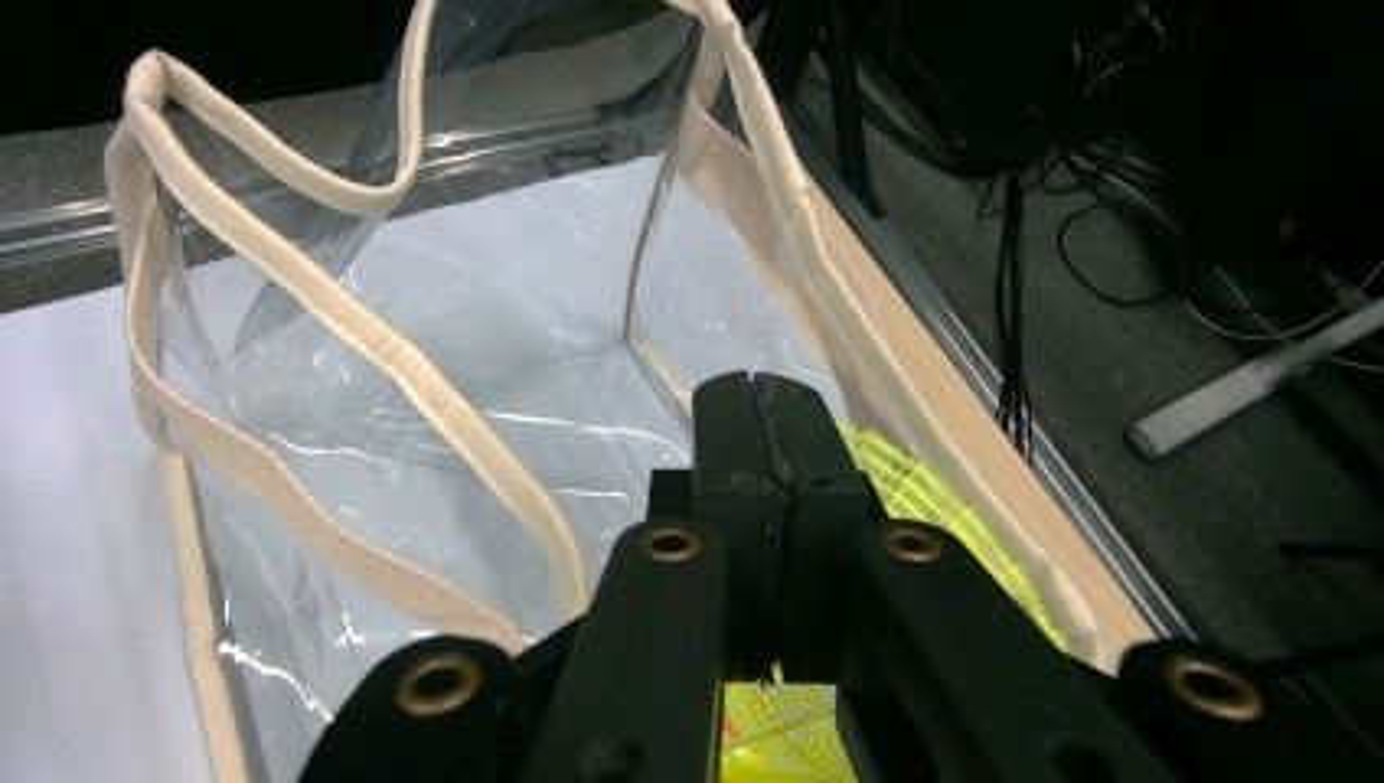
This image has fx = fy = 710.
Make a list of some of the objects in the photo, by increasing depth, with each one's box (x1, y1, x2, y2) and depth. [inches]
1. black cable: [996, 173, 1035, 460], 48.3 in
2. white metal pole: [1126, 300, 1384, 460], 48.4 in
3. black cable: [862, 91, 989, 176], 59.7 in

